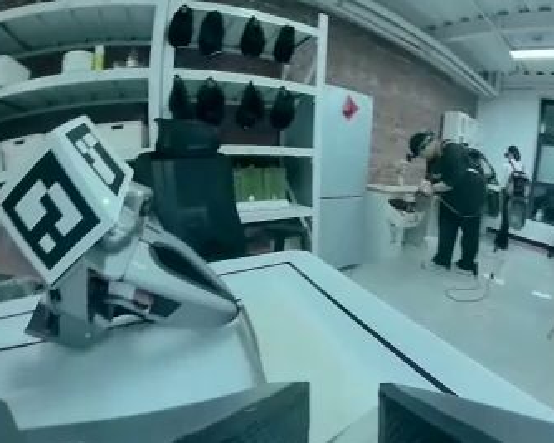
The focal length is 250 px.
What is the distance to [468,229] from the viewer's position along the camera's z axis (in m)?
1.825

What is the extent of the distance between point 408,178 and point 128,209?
11.706 feet

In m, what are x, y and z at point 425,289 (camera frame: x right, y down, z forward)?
(1.194, 0.542, 1.740)

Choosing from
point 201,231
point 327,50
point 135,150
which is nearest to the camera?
point 201,231

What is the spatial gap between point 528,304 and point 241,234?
7.546ft

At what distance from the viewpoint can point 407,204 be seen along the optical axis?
2370 millimetres

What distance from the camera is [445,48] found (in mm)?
2396

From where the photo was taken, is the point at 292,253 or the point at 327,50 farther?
the point at 327,50

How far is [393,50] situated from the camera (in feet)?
8.650

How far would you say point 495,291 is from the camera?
1590 millimetres

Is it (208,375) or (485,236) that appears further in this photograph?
(485,236)

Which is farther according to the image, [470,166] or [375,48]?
[375,48]

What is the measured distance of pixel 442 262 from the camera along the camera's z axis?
2092mm

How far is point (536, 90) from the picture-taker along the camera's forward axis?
259.3 cm

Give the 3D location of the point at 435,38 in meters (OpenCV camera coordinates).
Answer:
(1.852, -2.494, 2.527)

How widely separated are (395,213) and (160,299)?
7.936 feet

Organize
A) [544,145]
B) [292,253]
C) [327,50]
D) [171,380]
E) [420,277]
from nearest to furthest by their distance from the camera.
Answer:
[171,380] → [292,253] → [420,277] → [327,50] → [544,145]

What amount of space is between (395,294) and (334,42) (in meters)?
2.545

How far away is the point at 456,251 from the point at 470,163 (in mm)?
1232

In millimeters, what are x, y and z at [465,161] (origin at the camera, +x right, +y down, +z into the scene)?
(1488, -550, 1666)

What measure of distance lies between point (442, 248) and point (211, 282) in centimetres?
246.0

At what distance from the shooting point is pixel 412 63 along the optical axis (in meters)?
2.790

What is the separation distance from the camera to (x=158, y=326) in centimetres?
24.0
